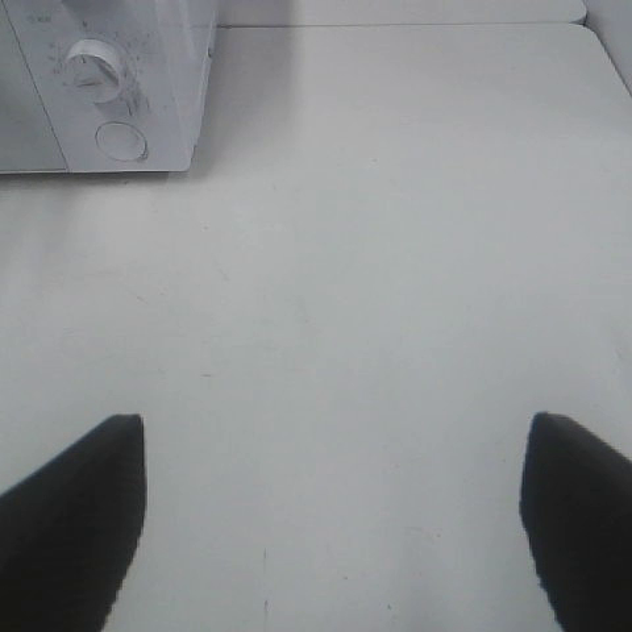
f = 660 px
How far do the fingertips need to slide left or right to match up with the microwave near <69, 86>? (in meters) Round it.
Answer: 0.17 m to the left.
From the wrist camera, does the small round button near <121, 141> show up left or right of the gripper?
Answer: Left.
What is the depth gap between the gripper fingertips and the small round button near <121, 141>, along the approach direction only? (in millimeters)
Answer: ~398 mm.
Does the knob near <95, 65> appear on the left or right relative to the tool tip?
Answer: Left.
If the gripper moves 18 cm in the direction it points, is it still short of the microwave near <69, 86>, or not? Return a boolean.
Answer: True
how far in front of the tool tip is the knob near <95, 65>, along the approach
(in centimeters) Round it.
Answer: ~35 cm.
